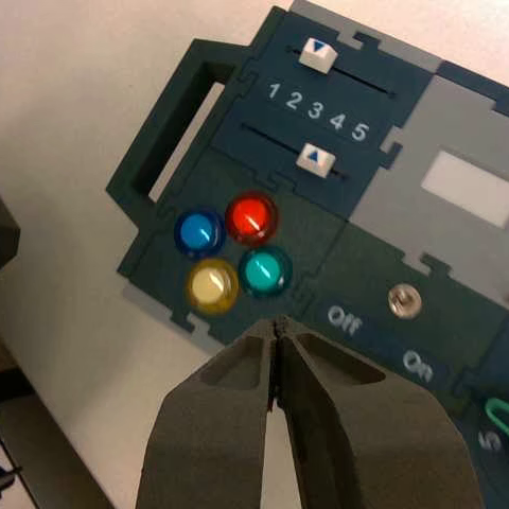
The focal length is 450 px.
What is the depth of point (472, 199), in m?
0.248
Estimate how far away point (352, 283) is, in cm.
25.6
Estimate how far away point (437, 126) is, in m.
0.256
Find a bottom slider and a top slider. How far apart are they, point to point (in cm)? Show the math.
Bottom slider: pixel (315, 159), depth: about 25.3 cm
Top slider: pixel (317, 56), depth: about 26.0 cm
Gap across the image: about 6.1 cm
Depth gap = 26.0 - 25.3 = 0.7 cm
Total distance = sqrt(gap across the image^2 + depth gap^2) = sqrt(6.1^2 + 0.7^2) = 6.1 cm
